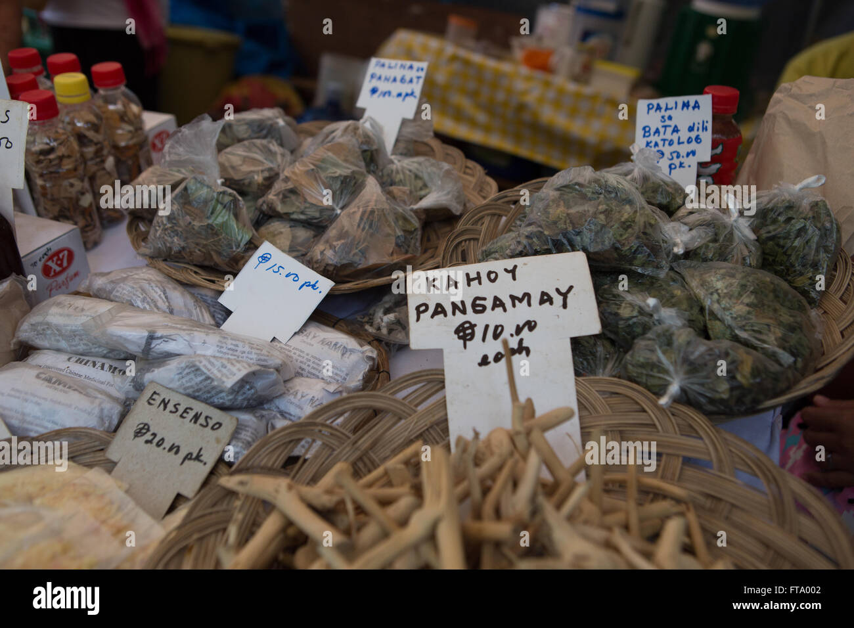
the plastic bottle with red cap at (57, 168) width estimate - 5.5 centimeters.
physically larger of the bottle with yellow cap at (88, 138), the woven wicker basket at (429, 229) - The woven wicker basket.
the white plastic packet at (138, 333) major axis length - 20.9 centimeters.
